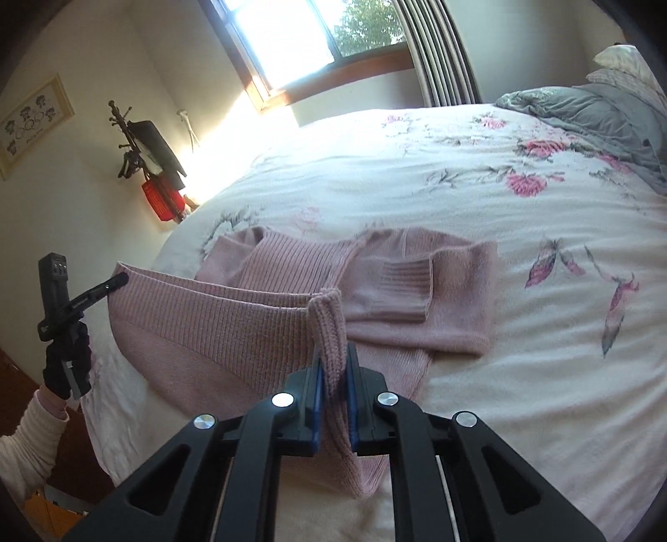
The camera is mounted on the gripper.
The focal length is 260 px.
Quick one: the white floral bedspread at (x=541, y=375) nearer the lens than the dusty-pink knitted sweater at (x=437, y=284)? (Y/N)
Y
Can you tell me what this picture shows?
Two grippers hold parts of a pink knitted garment laid on a bed with a white floral cover, in a room with a bright window.
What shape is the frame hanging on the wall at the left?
The frame on the wall is rectangular.
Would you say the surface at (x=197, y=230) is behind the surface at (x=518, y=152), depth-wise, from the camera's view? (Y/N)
Y
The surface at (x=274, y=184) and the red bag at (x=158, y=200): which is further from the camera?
red bag at (x=158, y=200)
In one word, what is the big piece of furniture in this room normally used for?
Sleeping
